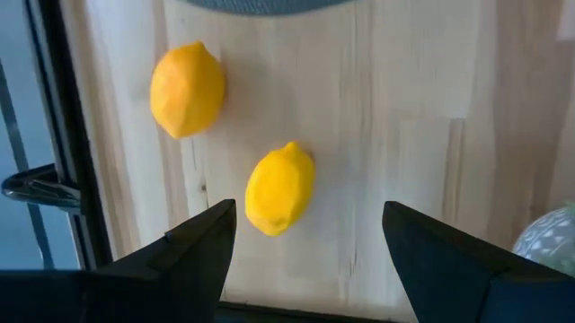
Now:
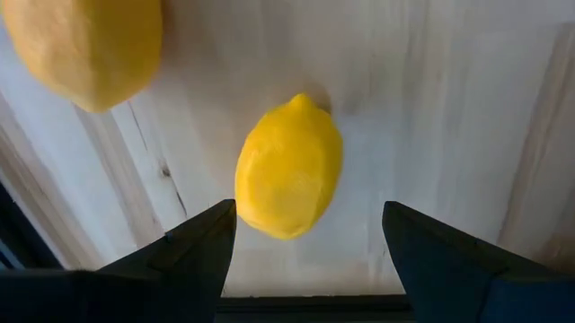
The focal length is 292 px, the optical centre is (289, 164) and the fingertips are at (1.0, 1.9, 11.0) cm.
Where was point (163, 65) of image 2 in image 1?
[218, 118]
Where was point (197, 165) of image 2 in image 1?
[224, 185]
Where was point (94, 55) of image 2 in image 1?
[187, 106]
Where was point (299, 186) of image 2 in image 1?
[283, 194]
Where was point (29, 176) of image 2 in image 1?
[116, 181]
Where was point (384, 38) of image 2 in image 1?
[346, 119]
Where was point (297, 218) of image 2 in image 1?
[281, 215]
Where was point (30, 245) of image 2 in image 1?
[99, 234]
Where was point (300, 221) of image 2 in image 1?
[281, 218]
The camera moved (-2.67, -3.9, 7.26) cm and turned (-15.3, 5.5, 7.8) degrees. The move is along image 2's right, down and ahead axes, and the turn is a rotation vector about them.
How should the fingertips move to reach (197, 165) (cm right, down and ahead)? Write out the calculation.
Match in image 1: (224, 185)
Lens distortion: small
Without the rotation = (224, 185) rotated by (15.3, -5.5, -7.8) degrees = (191, 117)
Parallax in y = 117 - 165 = -48 px
Pixels from centre = 117 - 164 = -47 px
Depth = (focal length · move down - pixels from centre · move ahead) / parallax = (292 · (-3.9) - (-47) · 7.26) / (-48) = (-1138.8 - (-341.22)) / (-48) = -797.58 / (-48) = 16.6 cm
Right of the camera = (x - centre x) · depth / focal length = (197 - 289) · 16.6 / 292 = -5.2 cm
Down from the camera = (y - centre y) · depth / focal length = (165 - 164) · 16.6 / 292 = 0.1 cm
From the fingertips = (right, down, depth) - fingertips = (-5.2, 0.1, 16.6) - (1.0, 1.9, 11.0) = (-6.2, -1.8, 5.6) cm
Between the fingers? no
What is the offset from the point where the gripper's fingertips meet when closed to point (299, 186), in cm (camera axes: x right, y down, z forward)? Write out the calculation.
Match in image 1: (283, 194)
Lens distortion: small
Without the rotation = (283, 194) rotated by (15.3, -5.5, -7.8) degrees = (253, 118)
Parallax in y = 118 - 186 = -68 px
Pixels from centre = 118 - 164 = -46 px
Depth = (focal length · move down - pixels from centre · move ahead) / parallax = (292 · (-3.9) - (-46) · 7.26) / (-68) = (-1138.8 - (-333.96)) / (-68) = -804.84 / (-68) = 11.8 cm
Right of the camera = (x - centre x) · depth / focal length = (299 - 289) · 11.8 / 292 = 0.4 cm
Down from the camera = (y - centre y) · depth / focal length = (186 - 164) · 11.8 / 292 = 0.9 cm
From the fingertips = (right, down, depth) - fingertips = (0.4, 0.9, 11.8) - (1.0, 1.9, 11.0) = (-0.6, -1.0, 0.8) cm
Between the fingers? maybe
